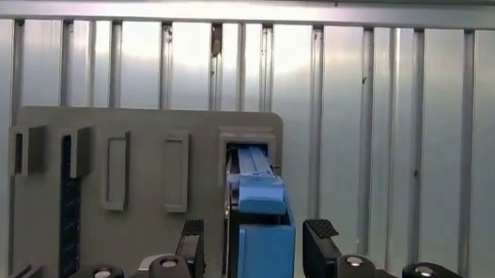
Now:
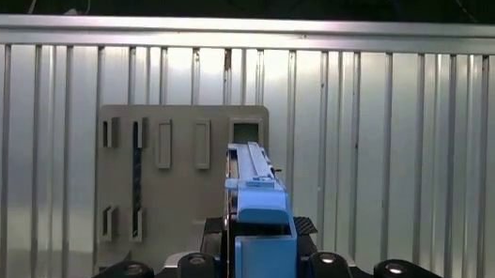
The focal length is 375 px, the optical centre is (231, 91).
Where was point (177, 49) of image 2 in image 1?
[137, 23]
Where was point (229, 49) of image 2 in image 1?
[219, 23]
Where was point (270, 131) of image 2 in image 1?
[283, 153]
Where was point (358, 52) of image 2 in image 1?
[420, 28]
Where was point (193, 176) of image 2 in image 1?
[160, 222]
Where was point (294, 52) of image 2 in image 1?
[320, 28]
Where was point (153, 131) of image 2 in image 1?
[99, 149]
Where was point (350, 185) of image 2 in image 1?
[408, 237]
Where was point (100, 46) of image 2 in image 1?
[18, 19]
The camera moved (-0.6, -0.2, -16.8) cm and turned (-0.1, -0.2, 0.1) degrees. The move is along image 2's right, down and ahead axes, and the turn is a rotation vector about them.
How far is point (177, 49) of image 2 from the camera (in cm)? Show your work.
Match in image 1: (137, 23)
Lens distortion: small
Corrected for the turn = (137, 23) rotated by (0.1, 0.2, -0.1) degrees = (138, 23)
Parallax in x = 138 - 177 = -39 px
Pixels from centre = 138 - 231 = -93 px
Depth = (focal length * move right - pixels from centre * move ahead) / parallax = (375 * (-0.6) - (-93) * (-16.8)) / (-39) = (-225 - 1562.4) / (-39) = -1787.4 / (-39) = 45.8 cm
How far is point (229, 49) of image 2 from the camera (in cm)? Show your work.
Match in image 1: (219, 23)
Lens distortion: small
Corrected for the turn = (219, 23) rotated by (0.1, 0.2, -0.1) degrees = (220, 22)
Parallax in y = 22 - 49 = -27 px
Pixels from centre = 22 - 91 = -69 px
Depth = (focal length * move down - pixels from centre * move ahead) / parallax = (375 * (-0.2) - (-69) * (-16.8)) / (-27) = (-75 - 1159.2) / (-27) = -1234.2 / (-27) = 45.7 cm
